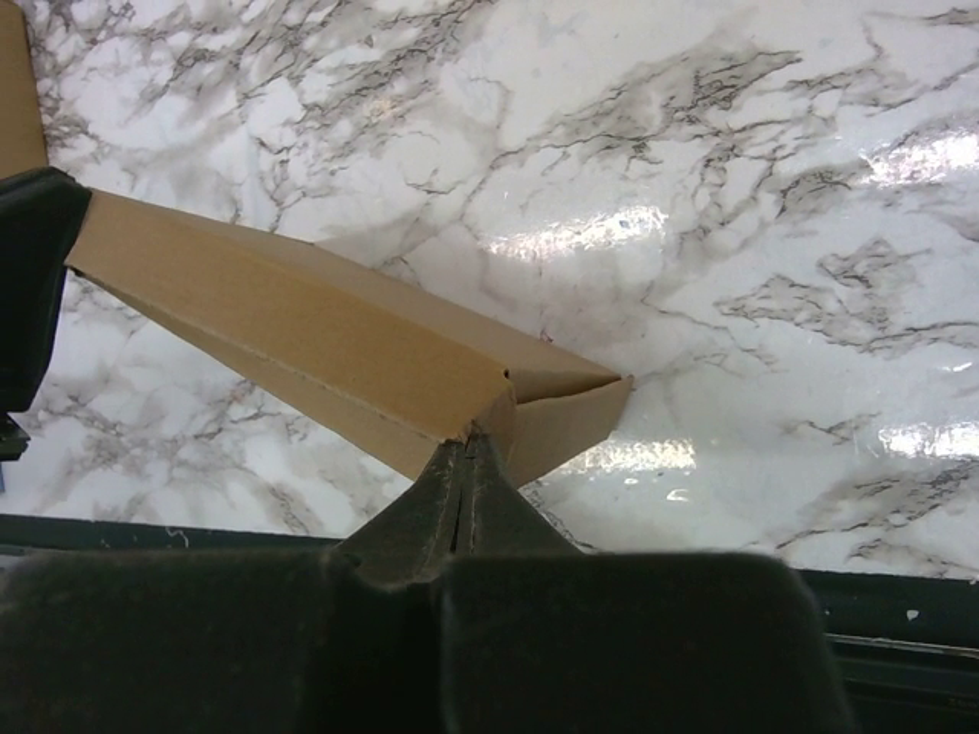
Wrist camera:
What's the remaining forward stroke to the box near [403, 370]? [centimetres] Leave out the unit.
2.8

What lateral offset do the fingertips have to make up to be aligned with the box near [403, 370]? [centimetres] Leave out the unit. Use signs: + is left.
+1.9

